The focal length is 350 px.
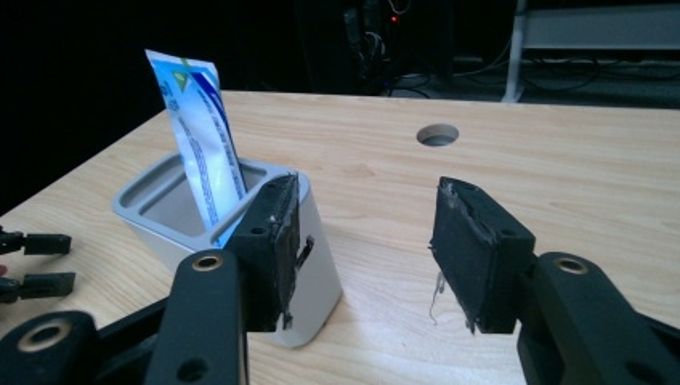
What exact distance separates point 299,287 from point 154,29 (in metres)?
1.101

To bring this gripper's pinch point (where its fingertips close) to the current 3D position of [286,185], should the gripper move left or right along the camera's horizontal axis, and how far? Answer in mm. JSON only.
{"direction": "left", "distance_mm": 24}

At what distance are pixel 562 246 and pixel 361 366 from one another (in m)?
0.181

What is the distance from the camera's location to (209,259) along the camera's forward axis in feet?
0.237

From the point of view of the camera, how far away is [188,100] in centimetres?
22.5

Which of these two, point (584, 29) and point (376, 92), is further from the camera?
point (376, 92)

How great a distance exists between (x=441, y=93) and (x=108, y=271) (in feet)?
5.781

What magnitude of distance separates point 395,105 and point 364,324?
335 millimetres

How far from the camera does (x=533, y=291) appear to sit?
0.070 metres

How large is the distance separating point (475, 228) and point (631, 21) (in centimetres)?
170.3

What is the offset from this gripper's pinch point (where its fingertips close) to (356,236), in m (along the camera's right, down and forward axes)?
(0.008, 0.032, 0.214)

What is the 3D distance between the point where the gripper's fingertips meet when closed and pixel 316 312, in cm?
15.9

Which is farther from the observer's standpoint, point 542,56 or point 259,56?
point 542,56

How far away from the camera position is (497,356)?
0.222m

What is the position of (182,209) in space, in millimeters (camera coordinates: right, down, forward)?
(-118, 12, 263)

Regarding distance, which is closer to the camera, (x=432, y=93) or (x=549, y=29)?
(x=549, y=29)

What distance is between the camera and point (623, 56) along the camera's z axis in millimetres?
1697

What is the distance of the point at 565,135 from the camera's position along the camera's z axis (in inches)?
14.60

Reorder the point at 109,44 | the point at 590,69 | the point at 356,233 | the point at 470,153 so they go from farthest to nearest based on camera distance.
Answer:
the point at 590,69
the point at 109,44
the point at 470,153
the point at 356,233

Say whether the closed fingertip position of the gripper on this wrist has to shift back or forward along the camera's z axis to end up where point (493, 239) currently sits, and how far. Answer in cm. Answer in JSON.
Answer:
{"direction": "back", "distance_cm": 3.8}

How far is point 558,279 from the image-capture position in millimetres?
64

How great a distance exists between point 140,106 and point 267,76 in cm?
69.4

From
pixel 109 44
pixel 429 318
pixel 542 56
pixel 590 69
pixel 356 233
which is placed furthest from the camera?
pixel 542 56

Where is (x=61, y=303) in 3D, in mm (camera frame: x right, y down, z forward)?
(-275, 110, 343)

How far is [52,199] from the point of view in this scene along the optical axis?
0.505 meters

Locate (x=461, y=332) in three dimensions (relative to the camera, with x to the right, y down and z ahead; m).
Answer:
(0.084, 0.096, 0.239)

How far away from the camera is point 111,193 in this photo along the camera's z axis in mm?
483
